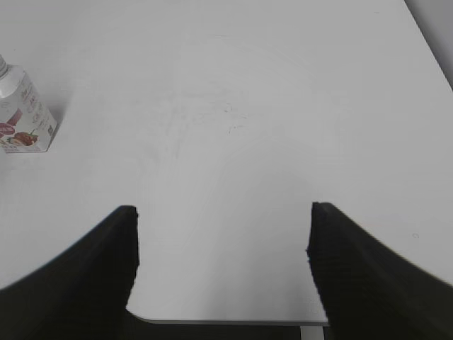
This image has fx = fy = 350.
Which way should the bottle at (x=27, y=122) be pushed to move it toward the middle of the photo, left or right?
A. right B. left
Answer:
A.
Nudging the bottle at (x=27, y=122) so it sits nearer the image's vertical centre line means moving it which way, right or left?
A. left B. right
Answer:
B.
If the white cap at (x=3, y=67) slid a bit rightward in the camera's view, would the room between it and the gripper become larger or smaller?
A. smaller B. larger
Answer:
A.
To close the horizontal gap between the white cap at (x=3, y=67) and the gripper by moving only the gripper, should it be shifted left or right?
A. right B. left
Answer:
B.
